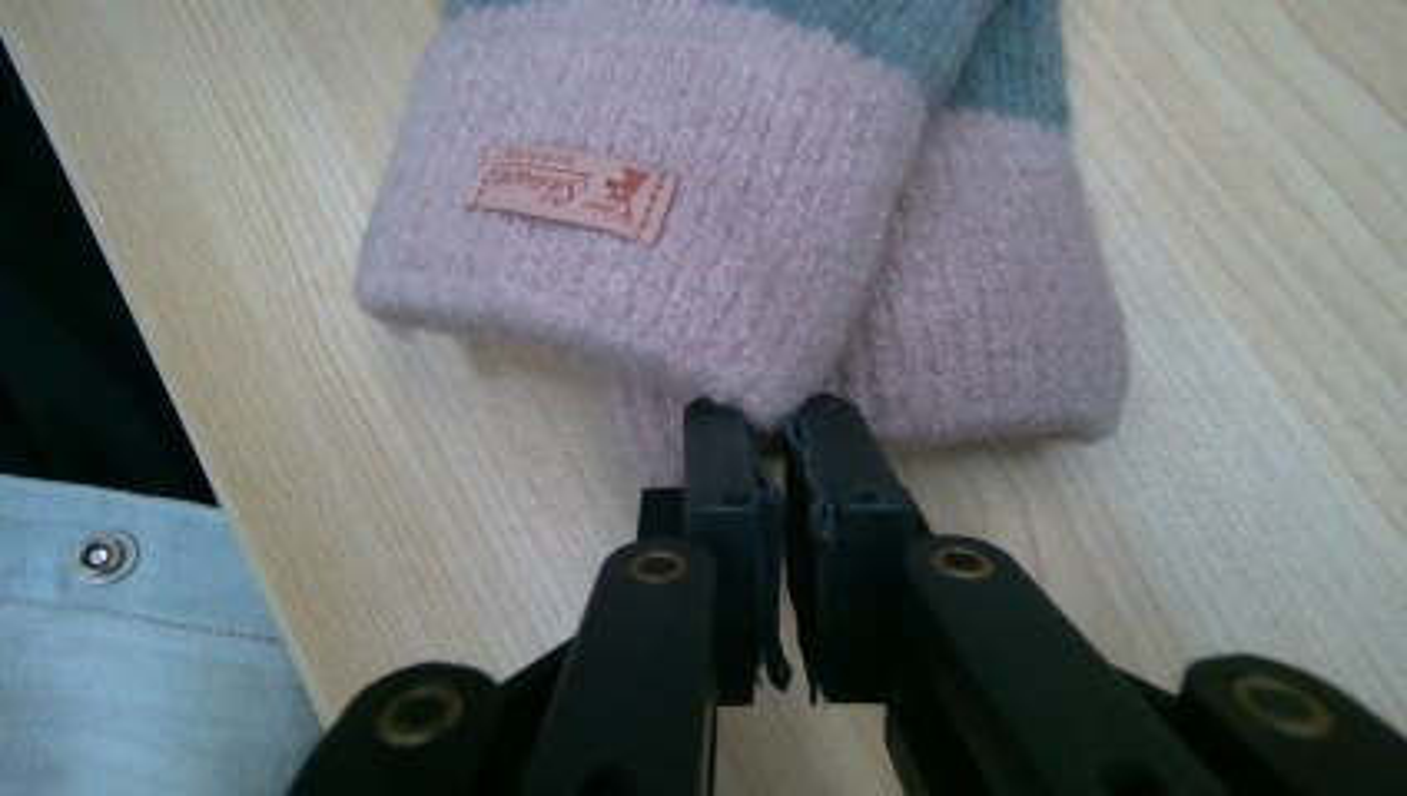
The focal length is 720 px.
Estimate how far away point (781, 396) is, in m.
0.089
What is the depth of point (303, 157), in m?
0.142
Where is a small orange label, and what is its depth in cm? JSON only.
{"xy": [582, 190], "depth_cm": 10.9}
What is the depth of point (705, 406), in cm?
9.2
